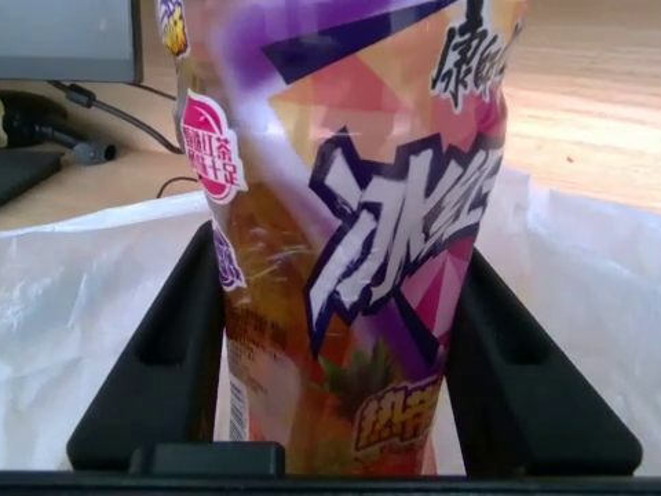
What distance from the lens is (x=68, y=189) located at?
0.382 meters

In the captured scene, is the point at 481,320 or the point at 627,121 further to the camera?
the point at 627,121

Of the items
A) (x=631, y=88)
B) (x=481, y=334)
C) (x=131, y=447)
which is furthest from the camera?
(x=631, y=88)

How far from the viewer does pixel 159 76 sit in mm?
410

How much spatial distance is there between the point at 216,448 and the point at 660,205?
0.386m

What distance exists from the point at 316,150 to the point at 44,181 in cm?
42.4

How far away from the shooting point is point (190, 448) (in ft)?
0.199

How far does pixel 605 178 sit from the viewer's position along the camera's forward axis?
1.142 ft

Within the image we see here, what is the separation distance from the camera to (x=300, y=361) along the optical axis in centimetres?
8.3

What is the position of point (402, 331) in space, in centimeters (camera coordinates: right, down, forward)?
(1.3, 1.5, 8.3)

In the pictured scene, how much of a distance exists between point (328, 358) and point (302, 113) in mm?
44

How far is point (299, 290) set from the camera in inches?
3.01

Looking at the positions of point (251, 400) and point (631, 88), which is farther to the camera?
point (631, 88)

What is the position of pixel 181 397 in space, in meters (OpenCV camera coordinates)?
(-0.025, 0.025, 0.072)

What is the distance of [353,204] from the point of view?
0.068 m

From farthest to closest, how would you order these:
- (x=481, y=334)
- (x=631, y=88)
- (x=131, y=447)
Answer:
1. (x=631, y=88)
2. (x=481, y=334)
3. (x=131, y=447)

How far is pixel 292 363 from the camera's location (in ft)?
0.276

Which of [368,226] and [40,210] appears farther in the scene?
[40,210]

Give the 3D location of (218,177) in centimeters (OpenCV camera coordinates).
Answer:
(-1.9, -1.2, 7.3)

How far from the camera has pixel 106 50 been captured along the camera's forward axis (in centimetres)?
29.3

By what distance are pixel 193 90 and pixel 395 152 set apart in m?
0.032

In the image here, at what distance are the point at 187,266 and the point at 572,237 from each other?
29.5cm

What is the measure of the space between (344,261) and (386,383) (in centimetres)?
2.9
